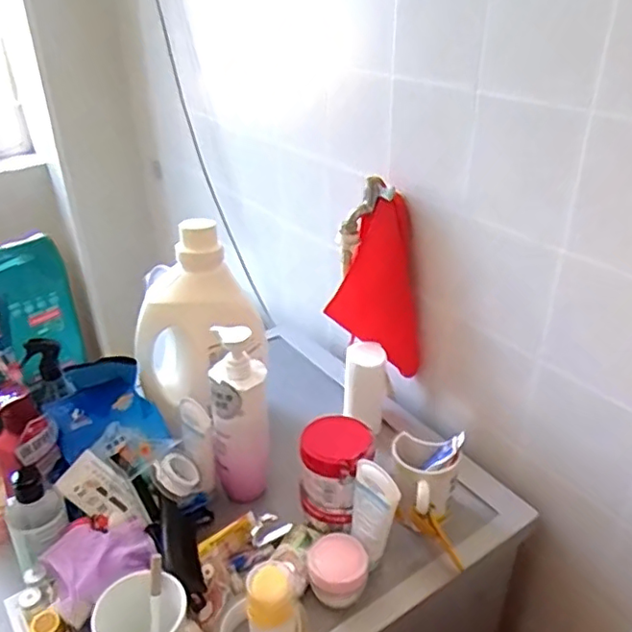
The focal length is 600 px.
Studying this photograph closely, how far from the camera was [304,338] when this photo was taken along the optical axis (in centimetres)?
112.4

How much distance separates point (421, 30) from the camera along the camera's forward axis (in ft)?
2.443

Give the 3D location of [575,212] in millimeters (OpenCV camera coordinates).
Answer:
(278, -110, 637)

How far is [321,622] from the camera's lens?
0.631m

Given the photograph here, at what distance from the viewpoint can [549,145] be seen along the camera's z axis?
0.639 m

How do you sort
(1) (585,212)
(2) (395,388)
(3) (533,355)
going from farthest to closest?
(2) (395,388)
(3) (533,355)
(1) (585,212)

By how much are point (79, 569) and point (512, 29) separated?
74.9cm

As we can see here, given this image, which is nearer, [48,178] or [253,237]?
[253,237]

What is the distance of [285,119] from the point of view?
48.33 inches

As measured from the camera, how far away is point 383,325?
2.936 feet

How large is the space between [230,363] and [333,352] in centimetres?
43.9

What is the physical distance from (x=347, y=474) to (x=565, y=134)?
428 millimetres

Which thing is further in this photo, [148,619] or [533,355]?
[533,355]

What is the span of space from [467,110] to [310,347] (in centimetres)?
54.4

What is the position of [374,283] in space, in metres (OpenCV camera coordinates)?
(0.084, -0.046, 0.859)

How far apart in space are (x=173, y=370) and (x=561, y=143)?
0.571 metres

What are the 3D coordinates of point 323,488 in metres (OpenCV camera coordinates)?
(0.008, 0.194, 0.671)

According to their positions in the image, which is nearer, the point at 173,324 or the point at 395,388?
the point at 173,324

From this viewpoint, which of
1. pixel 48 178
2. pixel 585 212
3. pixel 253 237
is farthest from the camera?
pixel 48 178

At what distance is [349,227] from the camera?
84.1 centimetres

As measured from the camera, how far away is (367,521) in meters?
0.640

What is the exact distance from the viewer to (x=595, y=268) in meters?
0.645

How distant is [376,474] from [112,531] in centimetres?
28.7
